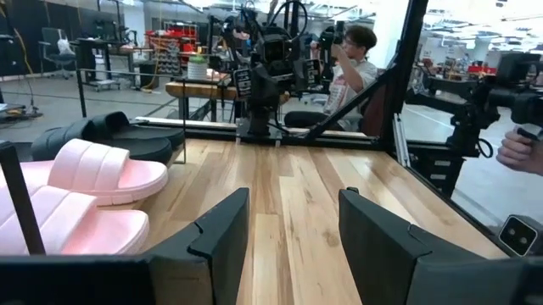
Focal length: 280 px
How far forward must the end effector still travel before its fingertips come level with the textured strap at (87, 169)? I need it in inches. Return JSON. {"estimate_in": 8.2}
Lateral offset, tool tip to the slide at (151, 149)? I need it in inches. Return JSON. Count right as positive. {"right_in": -8.4}
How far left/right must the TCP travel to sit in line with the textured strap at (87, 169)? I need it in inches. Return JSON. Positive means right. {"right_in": -9.3}
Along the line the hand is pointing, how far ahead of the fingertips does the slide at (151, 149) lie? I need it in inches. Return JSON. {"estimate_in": 13.1}
